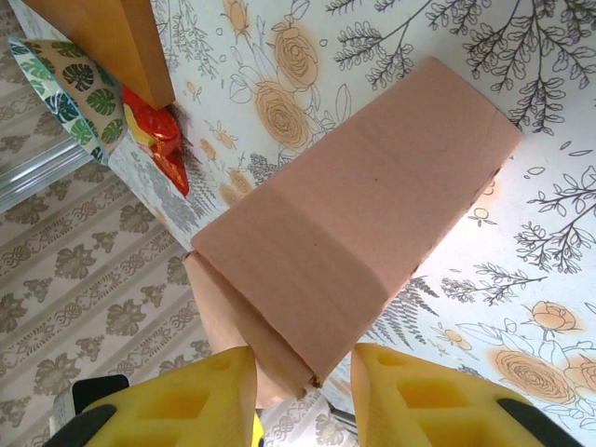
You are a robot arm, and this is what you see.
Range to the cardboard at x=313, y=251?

0.09 m

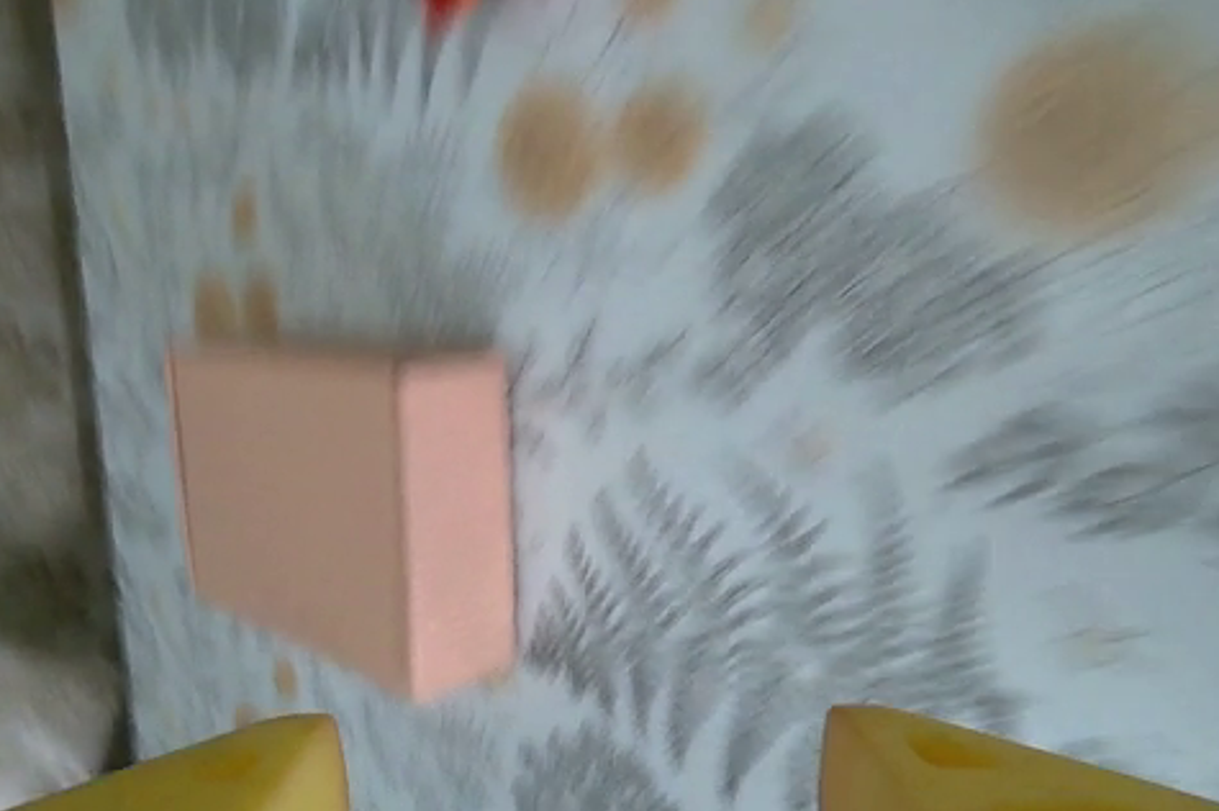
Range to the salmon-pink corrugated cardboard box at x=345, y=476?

0.31 m

